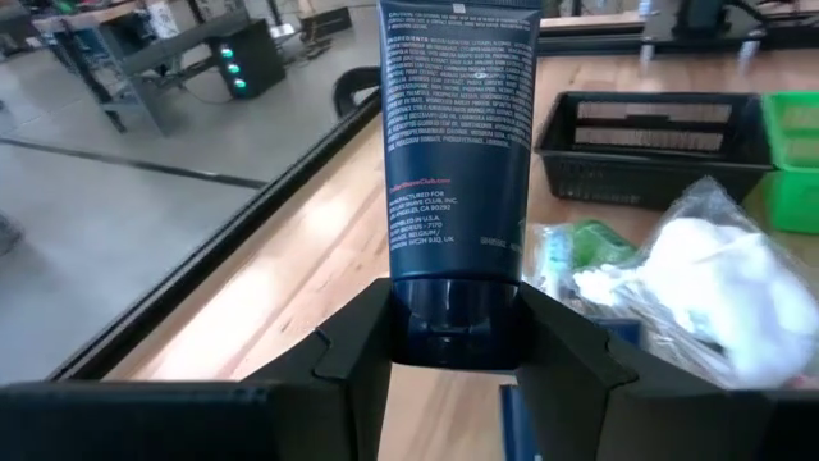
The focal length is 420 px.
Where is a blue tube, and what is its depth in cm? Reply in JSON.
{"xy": [456, 45], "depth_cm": 9.0}
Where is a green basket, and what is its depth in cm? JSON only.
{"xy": [788, 108], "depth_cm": 31.6}
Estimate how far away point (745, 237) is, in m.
0.195
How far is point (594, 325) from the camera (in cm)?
7.9
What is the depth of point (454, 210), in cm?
8.9
